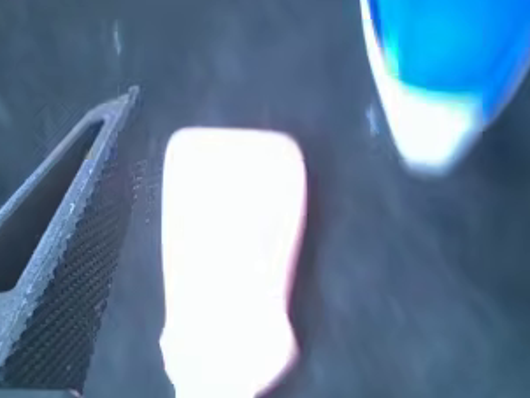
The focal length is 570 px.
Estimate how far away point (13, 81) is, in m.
0.268
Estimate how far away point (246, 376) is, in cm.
21.2
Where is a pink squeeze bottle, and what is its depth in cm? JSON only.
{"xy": [234, 172], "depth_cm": 21.7}
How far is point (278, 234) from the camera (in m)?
0.215
